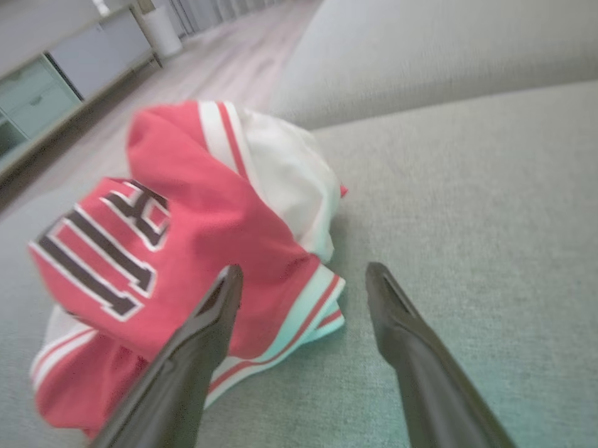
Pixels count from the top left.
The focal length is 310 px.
How far back from the lens is the surface at <249, 44>? (in millimeters) Just the number.
2323
How far back from the lens is the surface at <391, 185>? (in millimeters) Just the number.
223
How far back from the lens is the surface at <365, 329>? (in millimeters) Just the number.
152
How far back from the lens is the surface at <464, 150>? (in millimeters) Just the number.
230
How far back from the lens is the surface at <396, 246>? (in millimeters) Just the number.
181
How far back from the lens is the surface at <194, 388>? (in millimeters) Just the number.
67
